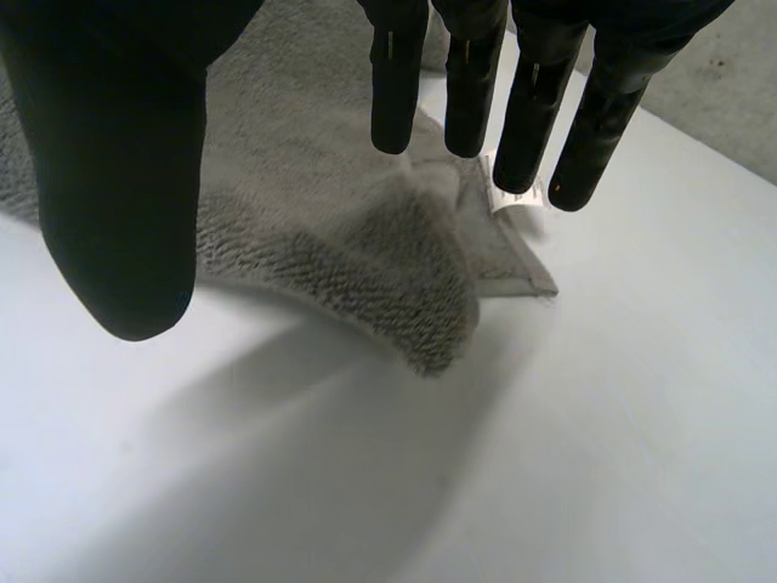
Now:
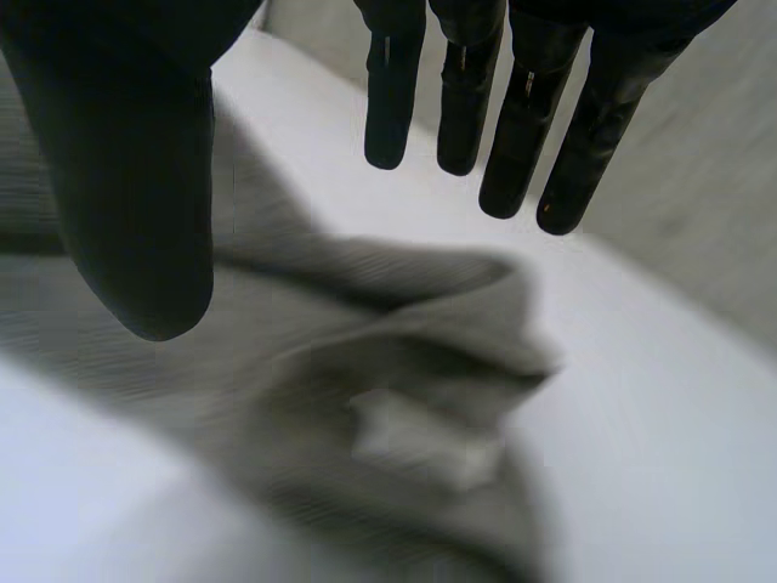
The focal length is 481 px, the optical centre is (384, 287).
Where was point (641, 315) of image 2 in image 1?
[672, 166]
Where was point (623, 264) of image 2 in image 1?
[655, 120]
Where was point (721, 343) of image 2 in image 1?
[758, 194]
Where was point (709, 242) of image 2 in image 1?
[753, 86]
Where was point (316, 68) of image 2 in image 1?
out of view
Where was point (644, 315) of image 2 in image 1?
[675, 166]
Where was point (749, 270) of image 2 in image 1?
out of view
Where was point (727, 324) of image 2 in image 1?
[767, 177]
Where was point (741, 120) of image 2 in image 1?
out of view
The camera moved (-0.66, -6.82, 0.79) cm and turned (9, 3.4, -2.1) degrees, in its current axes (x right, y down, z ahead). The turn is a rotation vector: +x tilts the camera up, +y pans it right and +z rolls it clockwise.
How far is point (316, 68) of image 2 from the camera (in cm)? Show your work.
Same point in image 1: out of view, so can't triangulate
Depth ≈ 81.2 cm
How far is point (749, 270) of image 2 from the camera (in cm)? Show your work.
Same point in image 1: out of view, so can't triangulate
Depth ≈ 55.2 cm
